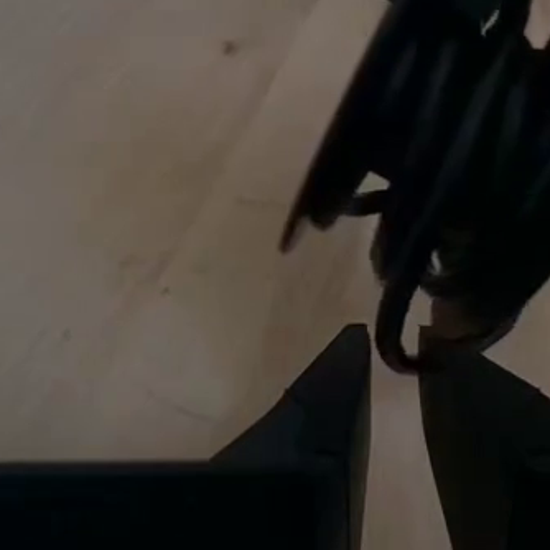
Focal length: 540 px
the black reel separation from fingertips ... 5 cm
